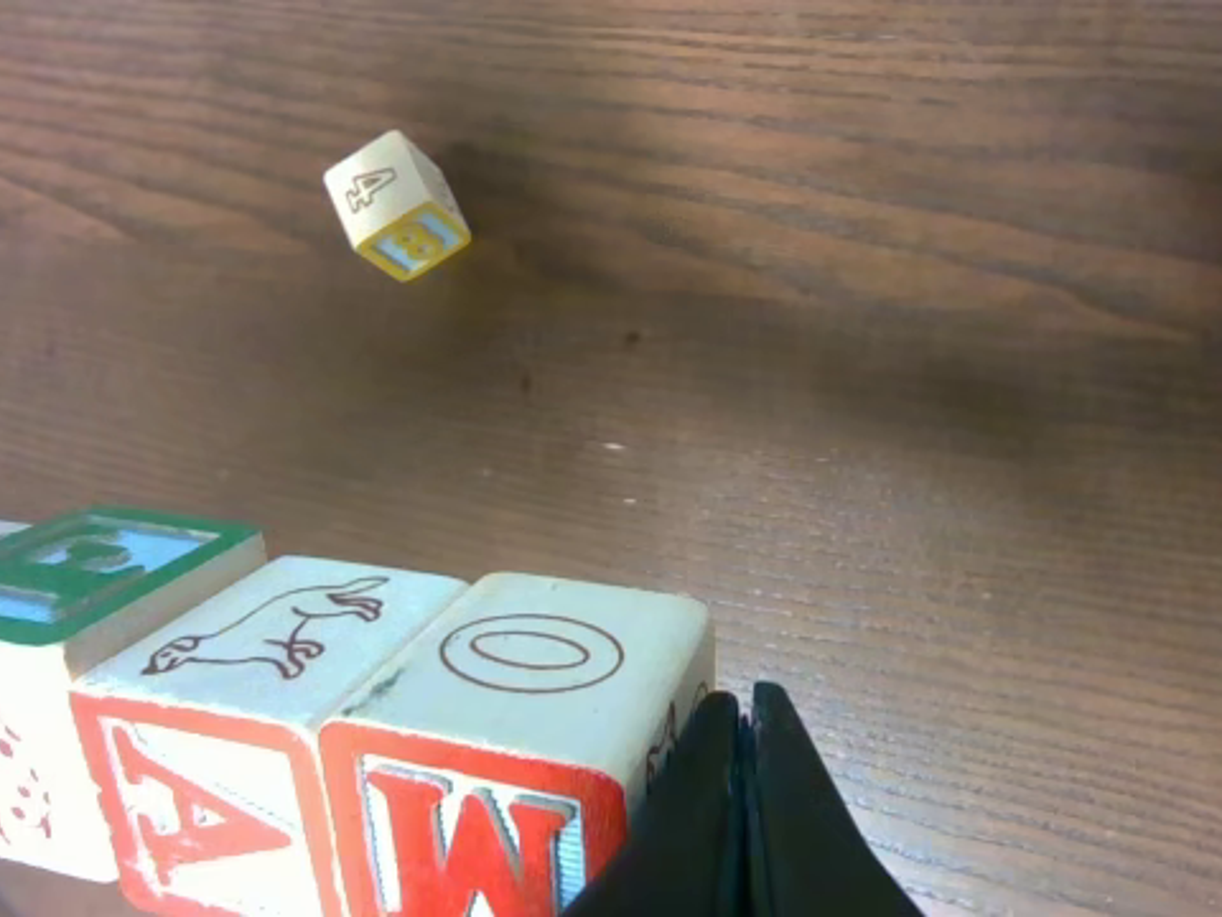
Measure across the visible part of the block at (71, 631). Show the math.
True size ≈ 4.3 cm
Endpoints: (15, 858), (102, 507)
Size in pixels = √((102 - 15)² + (858 - 507)²) = 362 px
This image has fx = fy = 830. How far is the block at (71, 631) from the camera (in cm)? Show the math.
Depth = focal length × true size / size in pixels = 830 × 4.3 / 362 = 9.9 cm
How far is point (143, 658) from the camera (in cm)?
8.6
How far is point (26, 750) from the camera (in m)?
0.084
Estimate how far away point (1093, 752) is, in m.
0.212
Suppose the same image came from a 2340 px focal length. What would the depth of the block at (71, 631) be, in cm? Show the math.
Depth = focal length × true size / size in pixels = 2340 × 4.3 / 362 = 27.8 cm
